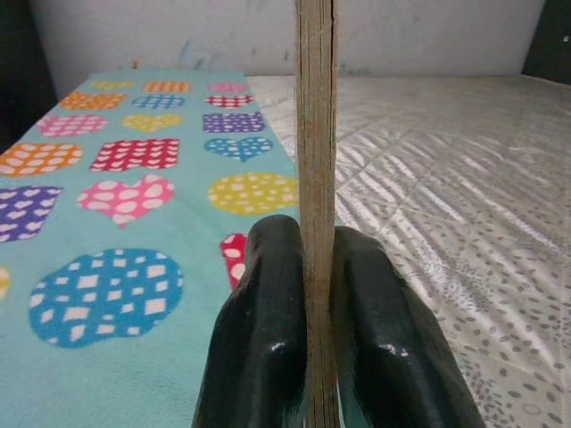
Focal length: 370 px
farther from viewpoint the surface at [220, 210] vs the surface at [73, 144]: surface at [73, 144]
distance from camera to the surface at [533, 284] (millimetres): 354
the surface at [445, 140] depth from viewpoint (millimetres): 727
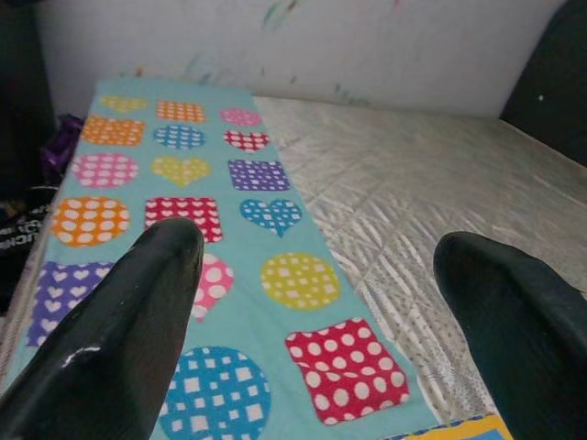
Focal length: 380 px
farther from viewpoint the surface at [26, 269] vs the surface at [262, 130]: surface at [262, 130]
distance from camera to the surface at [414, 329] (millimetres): 560
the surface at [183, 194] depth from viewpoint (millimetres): 722
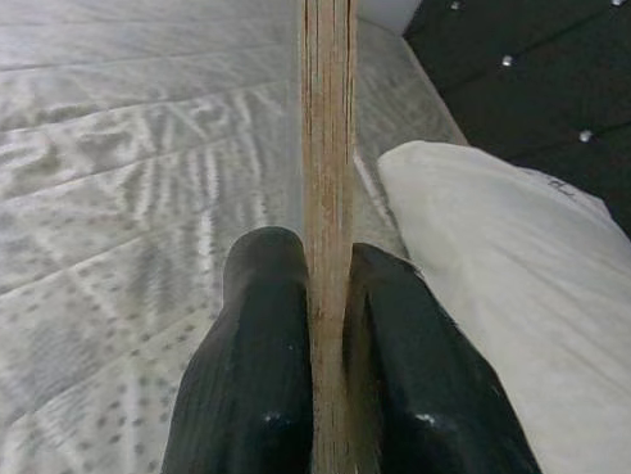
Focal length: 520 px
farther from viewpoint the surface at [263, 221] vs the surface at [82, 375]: surface at [263, 221]
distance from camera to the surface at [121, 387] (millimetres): 402
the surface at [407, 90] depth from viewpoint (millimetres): 1123
